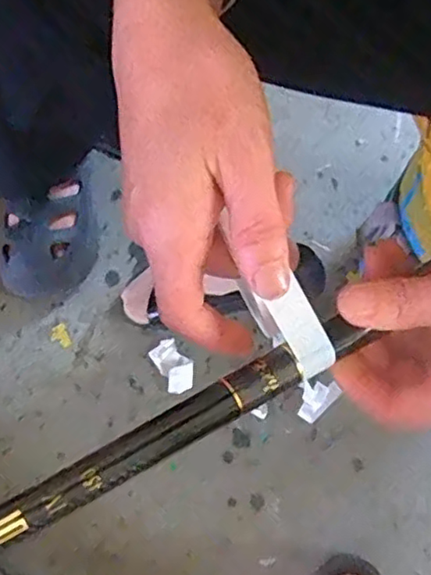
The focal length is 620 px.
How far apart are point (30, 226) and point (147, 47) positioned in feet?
1.614

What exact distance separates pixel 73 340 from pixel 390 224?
1.257ft

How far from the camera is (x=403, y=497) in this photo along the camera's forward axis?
698 millimetres

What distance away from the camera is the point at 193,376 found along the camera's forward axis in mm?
728

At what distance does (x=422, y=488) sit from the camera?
2.301 ft

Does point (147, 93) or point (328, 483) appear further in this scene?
point (328, 483)

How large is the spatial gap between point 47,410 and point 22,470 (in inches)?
2.93

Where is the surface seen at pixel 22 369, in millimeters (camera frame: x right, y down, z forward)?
(-233, 98, 736)

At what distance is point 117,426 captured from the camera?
2.328ft

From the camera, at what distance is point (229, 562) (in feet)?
2.197

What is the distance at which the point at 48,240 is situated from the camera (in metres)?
0.713

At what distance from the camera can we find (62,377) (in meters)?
0.733

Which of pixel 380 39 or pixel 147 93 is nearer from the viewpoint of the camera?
pixel 147 93

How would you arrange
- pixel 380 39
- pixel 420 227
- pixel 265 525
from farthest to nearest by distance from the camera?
pixel 265 525
pixel 420 227
pixel 380 39

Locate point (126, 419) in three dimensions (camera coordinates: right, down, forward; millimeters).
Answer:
(-103, 154, 712)

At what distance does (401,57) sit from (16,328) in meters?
0.523

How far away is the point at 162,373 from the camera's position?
2.394 ft

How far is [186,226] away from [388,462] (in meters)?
0.559

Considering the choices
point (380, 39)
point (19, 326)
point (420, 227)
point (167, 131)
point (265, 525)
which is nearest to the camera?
point (167, 131)

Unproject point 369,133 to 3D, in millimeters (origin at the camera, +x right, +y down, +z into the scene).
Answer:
(196, -193, 831)

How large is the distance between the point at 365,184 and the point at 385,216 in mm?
193

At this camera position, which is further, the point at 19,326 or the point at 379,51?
the point at 19,326

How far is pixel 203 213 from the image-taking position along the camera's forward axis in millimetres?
246
